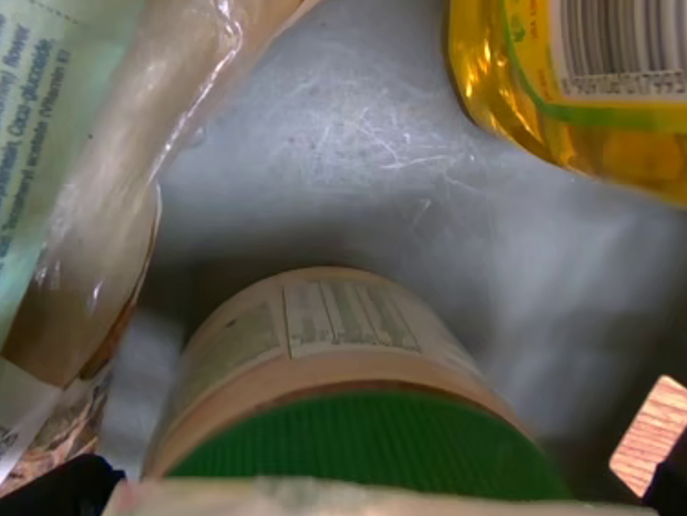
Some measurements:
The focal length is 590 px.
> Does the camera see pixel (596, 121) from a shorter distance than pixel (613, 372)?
yep
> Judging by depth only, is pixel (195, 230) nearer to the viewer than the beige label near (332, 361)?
nope
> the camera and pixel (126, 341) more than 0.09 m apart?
yep
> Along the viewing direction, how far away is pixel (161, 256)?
0.127 m
